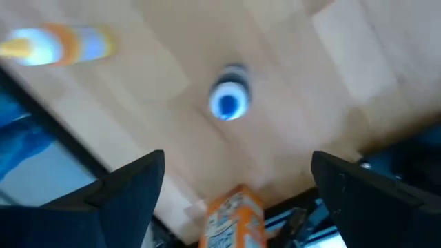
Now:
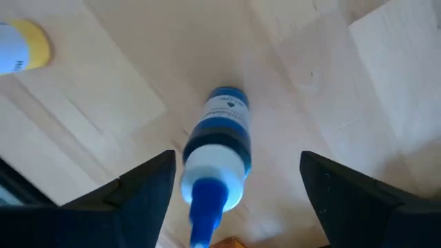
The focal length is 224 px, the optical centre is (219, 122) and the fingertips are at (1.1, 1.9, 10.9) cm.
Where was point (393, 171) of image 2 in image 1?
[353, 121]
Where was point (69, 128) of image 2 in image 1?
[120, 100]
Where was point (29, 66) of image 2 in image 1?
[99, 56]
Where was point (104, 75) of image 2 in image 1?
[149, 61]
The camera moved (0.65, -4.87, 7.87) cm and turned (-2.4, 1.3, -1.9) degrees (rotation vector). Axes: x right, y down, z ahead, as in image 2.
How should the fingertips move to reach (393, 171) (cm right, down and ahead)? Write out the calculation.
In image 1: (353, 121)
Lens distortion: small
Without the rotation = (353, 121) rotated by (2.4, -1.3, 1.9) degrees = (346, 116)
Disparity in y = 116 - 171 = -55 px
Pixels from centre = 116 - 122 = -6 px
Depth = (focal length · move down - pixels from centre · move ahead) / disparity = (224 · (-4.87) - (-6) · 7.87) / (-55) = (-1090.88 - (-47.22)) / (-55) = -1043.66 / (-55) = 19.0 cm
Right of the camera = (x - centre x) · depth / focal length = (393 - 219) · 19.0 / 224 = 14.8 cm
Down from the camera = (y - centre y) · depth / focal length = (171 - 122) · 19.0 / 224 = 4.2 cm
From the fingertips = (right, down, depth) - fingertips = (14.8, 4.2, 19.0) - (1.1, 1.9, 10.9) = (13.7, 2.3, 8.1) cm
Would the fingertips close on that exact spot? no
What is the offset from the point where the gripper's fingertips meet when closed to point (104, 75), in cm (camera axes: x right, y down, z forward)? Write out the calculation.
In image 1: (149, 61)
Lens distortion: small
Without the rotation = (149, 61) rotated by (2.4, -1.3, 1.9) degrees = (145, 48)
Disparity in x = 145 - 104 = 41 px
Pixels from centre = 145 - 219 = -74 px
Depth = (focal length · move right - pixels from centre · move ahead) / disparity = (224 · 0.65 - (-74) · 7.87) / 41 = (145.6 - (-582.38)) / 41 = 727.98 / 41 = 17.8 cm
Right of the camera = (x - centre x) · depth / focal length = (104 - 219) · 17.8 / 224 = -9.1 cm
Down from the camera = (y - centre y) · depth / focal length = (75 - 122) · 17.8 / 224 = -3.7 cm
From the fingertips = (right, down, depth) - fingertips = (-9.1, -3.7, 17.8) - (1.1, 1.9, 10.9) = (-10.2, -5.6, 6.9) cm
Would the fingertips close on that exact spot? no
